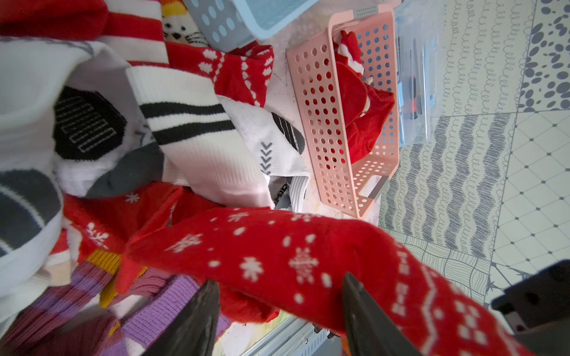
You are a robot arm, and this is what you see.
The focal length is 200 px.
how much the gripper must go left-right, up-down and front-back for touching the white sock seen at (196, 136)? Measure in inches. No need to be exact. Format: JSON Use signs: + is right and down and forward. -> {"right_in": -3, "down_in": -2, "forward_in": 3}
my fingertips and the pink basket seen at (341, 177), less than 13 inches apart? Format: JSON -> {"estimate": true}
